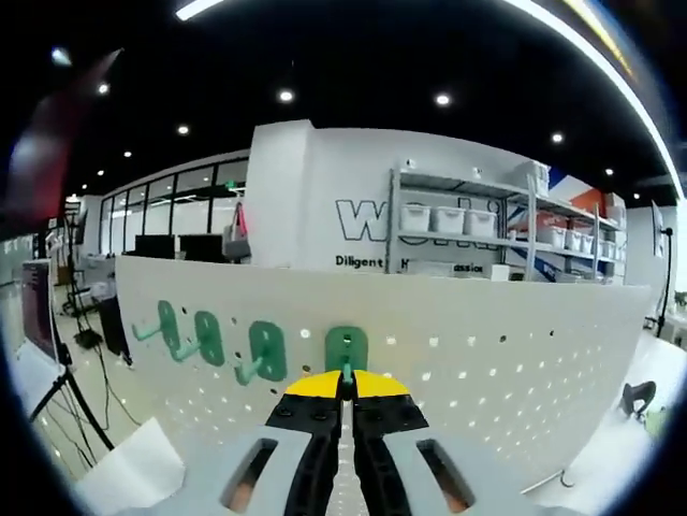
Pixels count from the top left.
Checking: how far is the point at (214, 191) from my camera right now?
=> About 10.3 ft
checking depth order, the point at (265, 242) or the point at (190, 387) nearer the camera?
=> The point at (190, 387)
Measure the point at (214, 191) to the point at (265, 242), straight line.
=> About 5.9 ft
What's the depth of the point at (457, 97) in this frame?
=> About 6.1 ft
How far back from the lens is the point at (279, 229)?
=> About 7.6 ft
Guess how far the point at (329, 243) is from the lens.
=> About 8.5 ft
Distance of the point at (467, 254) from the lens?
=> About 7.8 ft
